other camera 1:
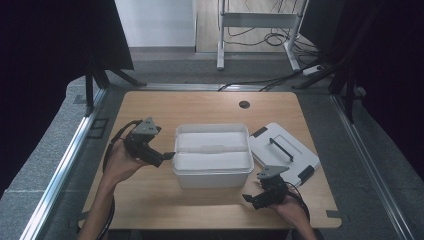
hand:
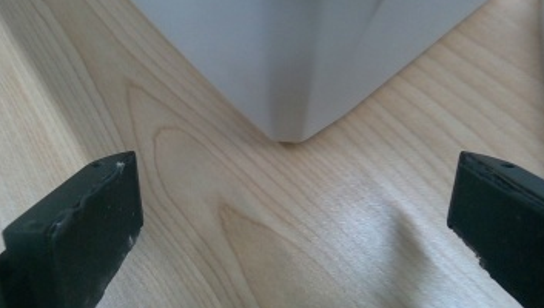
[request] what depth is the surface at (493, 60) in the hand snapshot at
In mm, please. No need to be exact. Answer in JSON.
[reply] {"result_mm": 147}
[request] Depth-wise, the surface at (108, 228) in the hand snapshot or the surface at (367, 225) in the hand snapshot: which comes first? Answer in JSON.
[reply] {"result": "surface at (108, 228) in the hand snapshot"}
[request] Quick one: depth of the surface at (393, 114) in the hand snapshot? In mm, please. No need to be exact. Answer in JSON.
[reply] {"result_mm": 137}
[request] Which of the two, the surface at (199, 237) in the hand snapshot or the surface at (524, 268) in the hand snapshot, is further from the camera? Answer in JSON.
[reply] {"result": "surface at (199, 237) in the hand snapshot"}
